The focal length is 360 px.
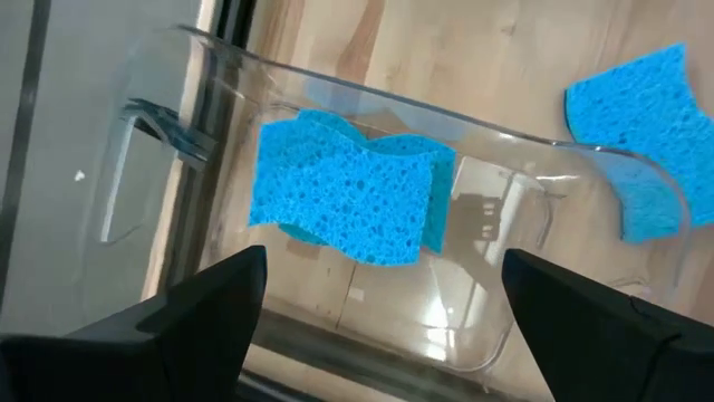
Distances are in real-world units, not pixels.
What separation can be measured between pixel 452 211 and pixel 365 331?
0.107 meters

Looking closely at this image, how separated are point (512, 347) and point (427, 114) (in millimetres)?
170

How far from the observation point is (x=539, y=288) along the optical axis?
90 mm

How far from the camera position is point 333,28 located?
25.6cm

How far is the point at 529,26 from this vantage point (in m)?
0.233

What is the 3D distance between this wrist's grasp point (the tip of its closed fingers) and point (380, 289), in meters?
0.155

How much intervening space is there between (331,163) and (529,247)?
0.467ft

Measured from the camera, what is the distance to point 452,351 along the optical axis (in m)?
0.251

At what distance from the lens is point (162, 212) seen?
26.4 cm

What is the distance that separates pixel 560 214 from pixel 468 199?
60mm

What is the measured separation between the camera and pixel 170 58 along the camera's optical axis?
270 mm

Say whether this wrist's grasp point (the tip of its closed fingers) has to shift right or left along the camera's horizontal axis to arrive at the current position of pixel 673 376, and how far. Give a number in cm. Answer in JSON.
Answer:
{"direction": "right", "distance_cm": 4.0}

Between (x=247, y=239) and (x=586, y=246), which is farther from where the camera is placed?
(x=247, y=239)

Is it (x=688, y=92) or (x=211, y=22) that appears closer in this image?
(x=688, y=92)

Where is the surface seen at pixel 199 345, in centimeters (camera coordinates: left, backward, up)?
(3.1, -6.9, -2.7)

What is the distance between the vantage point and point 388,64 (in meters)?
0.251

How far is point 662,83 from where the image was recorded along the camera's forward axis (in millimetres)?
208

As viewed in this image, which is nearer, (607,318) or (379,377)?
(607,318)

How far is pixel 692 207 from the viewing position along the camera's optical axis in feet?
0.678

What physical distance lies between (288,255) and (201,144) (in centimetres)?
10.2

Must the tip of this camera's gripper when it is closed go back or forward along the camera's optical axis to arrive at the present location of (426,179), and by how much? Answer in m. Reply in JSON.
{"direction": "forward", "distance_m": 0.092}

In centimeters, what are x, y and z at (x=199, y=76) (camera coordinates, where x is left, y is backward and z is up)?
(11.6, -26.0, 9.3)

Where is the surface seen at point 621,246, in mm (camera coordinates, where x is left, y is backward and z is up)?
(-169, -230, -27)

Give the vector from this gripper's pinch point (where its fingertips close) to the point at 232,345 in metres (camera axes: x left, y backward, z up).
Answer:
(0.039, 0.027, -0.014)

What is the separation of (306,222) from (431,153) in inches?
3.23

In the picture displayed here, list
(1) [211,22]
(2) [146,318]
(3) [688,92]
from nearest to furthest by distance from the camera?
(2) [146,318] → (3) [688,92] → (1) [211,22]

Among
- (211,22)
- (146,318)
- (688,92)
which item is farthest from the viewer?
(211,22)
